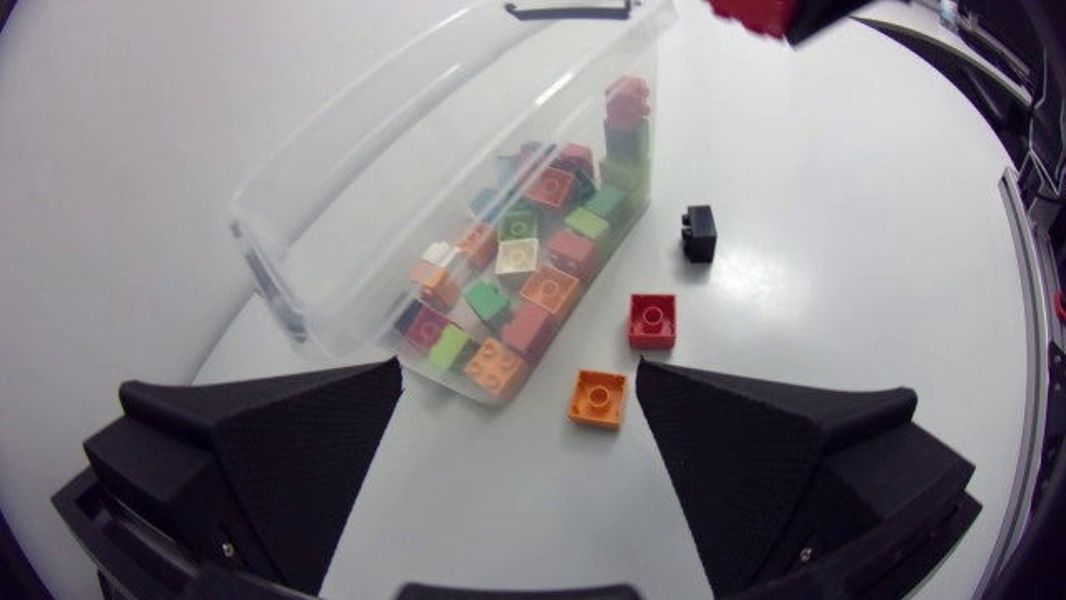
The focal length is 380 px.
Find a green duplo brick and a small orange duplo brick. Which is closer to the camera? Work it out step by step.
Green duplo brick: pixel (445, 350), depth ≈ 17.2 cm
Small orange duplo brick: pixel (597, 400), depth ≈ 22.4 cm
Comparison: 17.2 < 22.4
Closer to the camera: green duplo brick
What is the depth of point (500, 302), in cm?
19.0
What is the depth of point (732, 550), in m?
0.049
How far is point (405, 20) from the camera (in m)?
0.476
